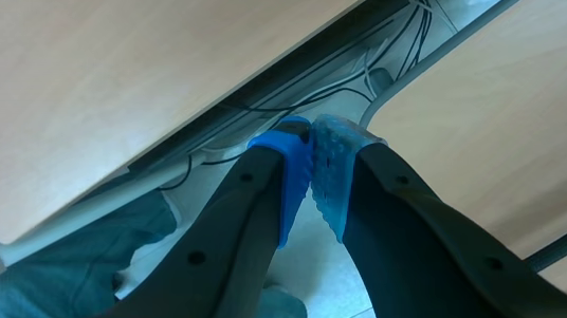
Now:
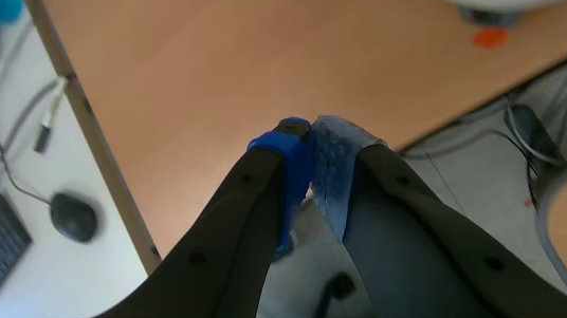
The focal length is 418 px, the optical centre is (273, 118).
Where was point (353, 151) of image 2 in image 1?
on the gripper
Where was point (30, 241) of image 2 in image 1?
out of view
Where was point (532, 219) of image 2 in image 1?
hidden
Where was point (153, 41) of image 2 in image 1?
out of view
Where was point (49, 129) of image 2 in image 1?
out of view
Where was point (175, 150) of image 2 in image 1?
[0, 115]
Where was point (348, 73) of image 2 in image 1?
[180, 16]
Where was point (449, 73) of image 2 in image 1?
[275, 10]
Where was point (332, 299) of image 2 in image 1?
hidden
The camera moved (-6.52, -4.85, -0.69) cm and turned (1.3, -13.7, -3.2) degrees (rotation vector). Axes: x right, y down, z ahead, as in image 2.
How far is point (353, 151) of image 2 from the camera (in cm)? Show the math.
In image 1: it moves with the camera, so can't triangulate
Depth ≈ 10.7 cm
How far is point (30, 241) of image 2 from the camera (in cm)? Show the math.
In image 1: out of view, so can't triangulate
Depth ≈ 69.9 cm
